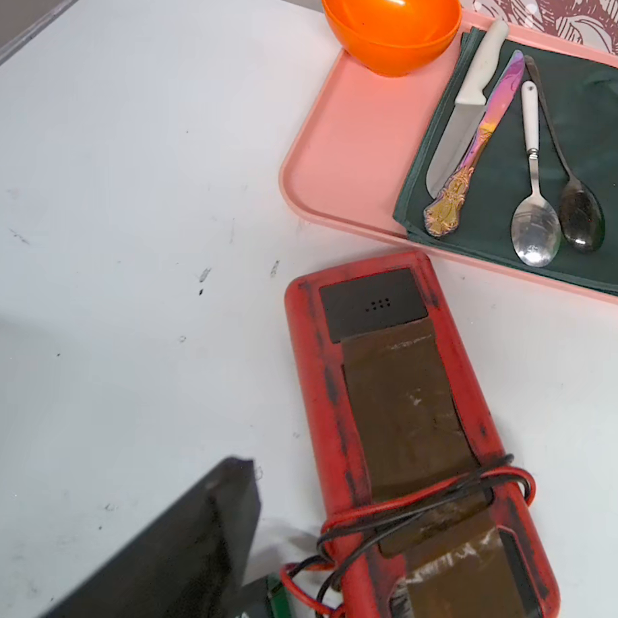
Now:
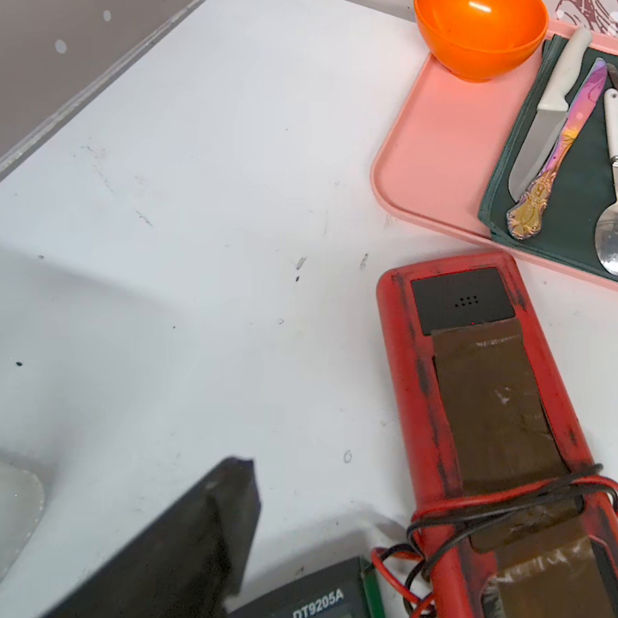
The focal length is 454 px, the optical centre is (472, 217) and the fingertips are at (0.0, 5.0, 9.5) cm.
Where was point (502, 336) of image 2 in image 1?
[415, 337]
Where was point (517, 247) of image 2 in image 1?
[434, 245]
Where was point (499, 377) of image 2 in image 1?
[410, 378]
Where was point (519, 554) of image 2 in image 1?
[428, 553]
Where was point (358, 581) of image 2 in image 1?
[266, 601]
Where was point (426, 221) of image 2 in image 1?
[339, 223]
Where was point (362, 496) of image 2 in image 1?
[273, 511]
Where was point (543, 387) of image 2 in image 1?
[455, 384]
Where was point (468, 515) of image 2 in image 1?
[377, 521]
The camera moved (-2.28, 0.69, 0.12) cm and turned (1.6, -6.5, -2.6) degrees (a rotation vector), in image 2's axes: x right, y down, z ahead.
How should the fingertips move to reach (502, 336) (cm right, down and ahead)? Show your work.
Match in image 1: (415, 337)
Lens distortion: small
With the camera's turn undone = (415, 337) rotated by (-1.6, 6.5, 2.6) degrees = (461, 348)
Parallax in x = 461 - 502 = -41 px
Pixels from centre = 461 - 472 = -11 px
Depth = (focal length * move right - pixels from centre * move ahead) / parallax = (454 * (-2.28) - (-11) * 0.12) / (-41) = (-1035.12 - (-1.32)) / (-41) = -1033.8 / (-41) = 25.2 cm
Right of the camera ~ 1.7 cm
Down from the camera ~ 6.3 cm
From the fingertips = (right, down, depth) - fingertips = (1.7, 6.3, 25.2) - (0.0, 5.0, 9.5) = (1.7, 1.3, 15.7) cm
Is that point where the fingertips would close? no
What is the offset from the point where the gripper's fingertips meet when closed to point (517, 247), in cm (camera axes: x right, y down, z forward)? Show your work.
Match in image 1: (434, 245)
Lens distortion: small
With the camera's turn undone = (434, 245) rotated by (-1.6, 6.5, 2.6) degrees = (484, 257)
Parallax in x = 484 - 517 = -33 px
Pixels from centre = 484 - 472 = 12 px
Depth = (focal length * move right - pixels from centre * move ahead) / parallax = (454 * (-2.28) - 12 * 0.12) / (-33) = (-1035.12 - 1.44) / (-33) = -1036.56 / (-33) = 31.4 cm
Right of the camera = (x - centre x) * depth / focal length = (517 - 472) * 31.4 / 454 = 3.1 cm
Down from the camera = (y - centre y) * depth / focal length = (247 - 217) * 31.4 / 454 = 2.1 cm
From the fingertips = (right, down, depth) - fingertips = (3.1, 2.1, 31.4) - (0.0, 5.0, 9.5) = (3.1, -2.9, 21.9) cm
Is that point where the fingertips would close? no
